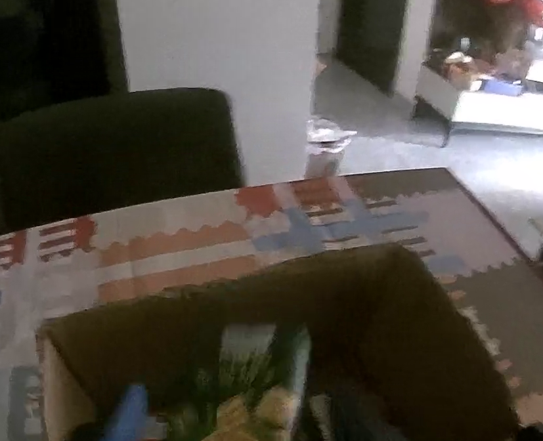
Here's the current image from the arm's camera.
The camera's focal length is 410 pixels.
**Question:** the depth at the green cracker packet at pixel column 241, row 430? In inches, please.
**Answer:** ~3.9 in

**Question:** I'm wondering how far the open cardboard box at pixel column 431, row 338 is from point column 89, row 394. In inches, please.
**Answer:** ~9.2 in

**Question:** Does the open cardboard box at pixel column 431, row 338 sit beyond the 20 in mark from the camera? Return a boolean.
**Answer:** False

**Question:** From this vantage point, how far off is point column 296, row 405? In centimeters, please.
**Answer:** ~10.5 cm

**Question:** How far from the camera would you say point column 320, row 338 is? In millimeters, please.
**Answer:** ~298 mm

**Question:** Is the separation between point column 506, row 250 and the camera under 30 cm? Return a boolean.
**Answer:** False

